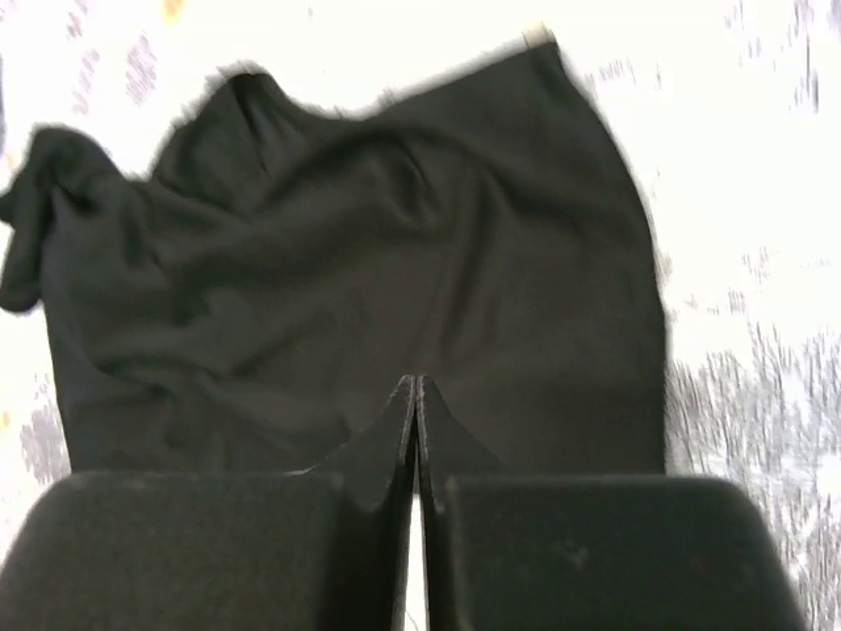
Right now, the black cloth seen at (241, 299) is 192 millimeters from the gripper tips.
